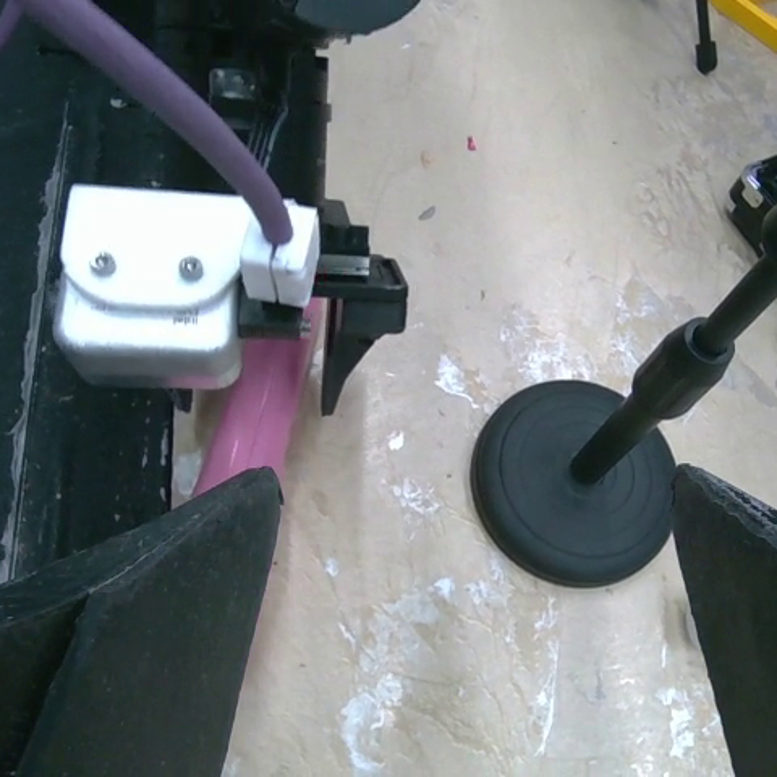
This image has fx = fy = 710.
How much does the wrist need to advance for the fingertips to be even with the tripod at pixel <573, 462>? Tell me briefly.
The approach-axis offset between the TCP and the tripod at pixel <573, 462> is 13.5 cm.
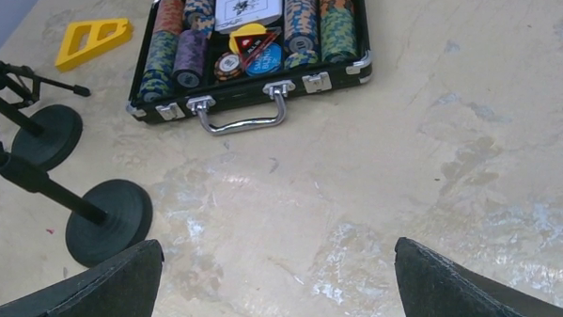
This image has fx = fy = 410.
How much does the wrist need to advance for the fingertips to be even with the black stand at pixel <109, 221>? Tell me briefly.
The approach-axis offset between the TCP and the black stand at pixel <109, 221> is 21.4 cm.
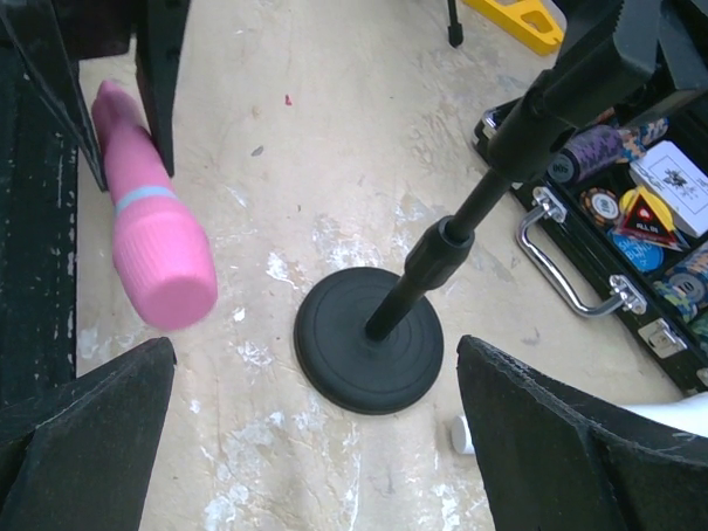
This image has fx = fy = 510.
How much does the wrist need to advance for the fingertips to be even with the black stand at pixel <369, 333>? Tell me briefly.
The approach-axis offset between the TCP and the black stand at pixel <369, 333> is 13.8 cm.
